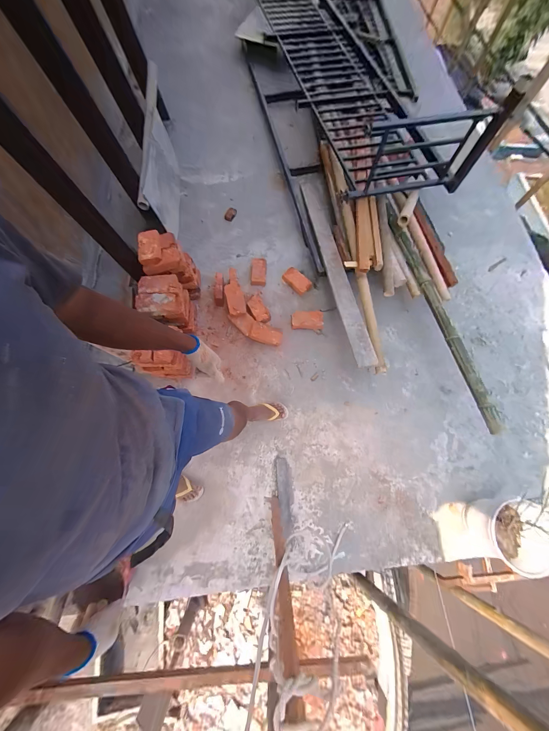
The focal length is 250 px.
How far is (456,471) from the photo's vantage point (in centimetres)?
140.0

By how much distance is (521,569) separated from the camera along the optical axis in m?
1.065

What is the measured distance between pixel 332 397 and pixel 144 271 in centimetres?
124.5

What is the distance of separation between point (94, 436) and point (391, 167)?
83.52 inches

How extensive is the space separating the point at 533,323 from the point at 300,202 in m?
1.772

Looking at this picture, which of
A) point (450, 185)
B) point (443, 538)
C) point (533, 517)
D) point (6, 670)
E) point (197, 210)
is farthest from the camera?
point (197, 210)

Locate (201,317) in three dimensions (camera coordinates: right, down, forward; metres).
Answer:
(-0.460, -0.305, 1.611)

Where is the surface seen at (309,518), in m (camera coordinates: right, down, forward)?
(0.183, 0.792, 1.316)

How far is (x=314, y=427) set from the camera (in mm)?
1460

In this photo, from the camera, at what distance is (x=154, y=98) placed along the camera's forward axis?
1767 mm

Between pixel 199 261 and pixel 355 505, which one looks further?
pixel 199 261

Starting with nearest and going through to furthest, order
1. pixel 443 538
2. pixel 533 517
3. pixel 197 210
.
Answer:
pixel 533 517, pixel 443 538, pixel 197 210

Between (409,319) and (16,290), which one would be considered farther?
(409,319)

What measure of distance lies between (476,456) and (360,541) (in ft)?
2.631

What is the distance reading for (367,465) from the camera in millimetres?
1414

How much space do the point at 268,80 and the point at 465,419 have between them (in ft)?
9.256

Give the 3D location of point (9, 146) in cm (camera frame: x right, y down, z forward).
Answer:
(-89.2, -74.0, 85.6)

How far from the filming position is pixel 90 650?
454mm

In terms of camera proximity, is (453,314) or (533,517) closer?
(533,517)

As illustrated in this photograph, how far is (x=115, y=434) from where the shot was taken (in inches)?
12.43

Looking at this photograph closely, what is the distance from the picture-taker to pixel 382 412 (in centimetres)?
149.5

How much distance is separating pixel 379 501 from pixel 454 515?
0.377m

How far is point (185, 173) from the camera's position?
6.218 ft
